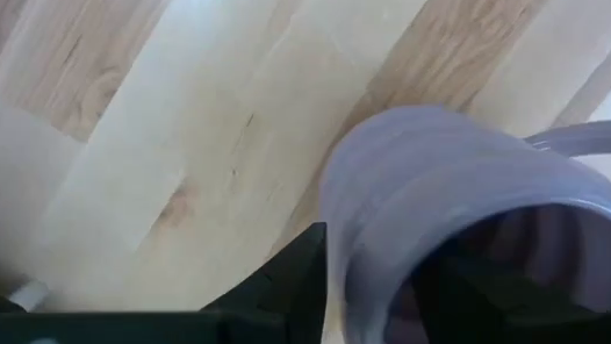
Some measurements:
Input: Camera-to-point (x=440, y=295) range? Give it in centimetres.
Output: About 7.9 centimeters
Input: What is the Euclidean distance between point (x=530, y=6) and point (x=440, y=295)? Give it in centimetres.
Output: About 14.2 centimeters
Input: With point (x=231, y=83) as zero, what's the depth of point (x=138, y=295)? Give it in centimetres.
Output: About 2.5 centimeters
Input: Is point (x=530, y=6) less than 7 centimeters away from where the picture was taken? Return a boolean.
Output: False
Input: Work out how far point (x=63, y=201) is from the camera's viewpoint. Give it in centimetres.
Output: About 17.3 centimeters
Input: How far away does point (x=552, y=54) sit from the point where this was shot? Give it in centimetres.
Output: About 16.0 centimeters
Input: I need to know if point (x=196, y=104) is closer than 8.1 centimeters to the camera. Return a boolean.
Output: False
